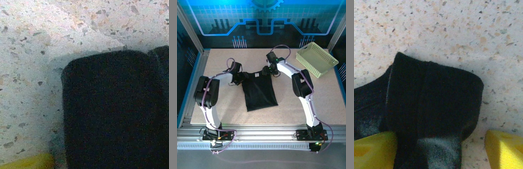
<question>how far should the hand go to the side and up or down to be in front of the t-shirt at x=114, y=122</question>
<answer>0.001 m right and 0.020 m up</answer>
<question>Determine the axial distance between the fingertips and the t-shirt at x=114, y=122.</question>
<answer>0.005 m</answer>
